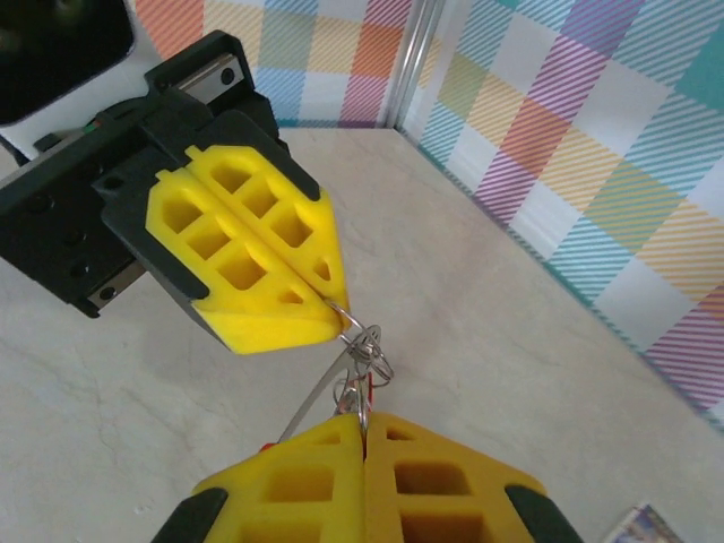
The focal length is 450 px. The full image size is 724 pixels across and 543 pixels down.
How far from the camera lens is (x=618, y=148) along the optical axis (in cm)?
55.6

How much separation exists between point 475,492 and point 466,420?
36.7 centimetres

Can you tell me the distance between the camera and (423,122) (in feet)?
2.777

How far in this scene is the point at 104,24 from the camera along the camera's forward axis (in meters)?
0.111

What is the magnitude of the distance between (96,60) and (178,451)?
280 millimetres

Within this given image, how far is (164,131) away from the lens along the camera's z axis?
5.12 inches

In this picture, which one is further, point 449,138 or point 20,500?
point 449,138

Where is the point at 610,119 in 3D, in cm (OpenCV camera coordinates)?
(32.1, -19.5, 55.9)

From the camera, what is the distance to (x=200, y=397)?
0.354 metres

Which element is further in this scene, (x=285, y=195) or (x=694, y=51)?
(x=694, y=51)

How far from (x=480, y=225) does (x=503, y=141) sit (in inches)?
5.76

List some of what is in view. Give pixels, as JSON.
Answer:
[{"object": "keyring", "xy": [362, 341]}]

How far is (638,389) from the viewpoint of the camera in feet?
1.622

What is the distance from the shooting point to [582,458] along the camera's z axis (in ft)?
1.330

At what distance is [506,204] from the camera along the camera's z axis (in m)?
0.711

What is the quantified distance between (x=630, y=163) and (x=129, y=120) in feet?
1.927

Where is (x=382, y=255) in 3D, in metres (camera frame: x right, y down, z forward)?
(0.032, -0.022, 0.553)

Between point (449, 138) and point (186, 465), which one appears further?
point (449, 138)
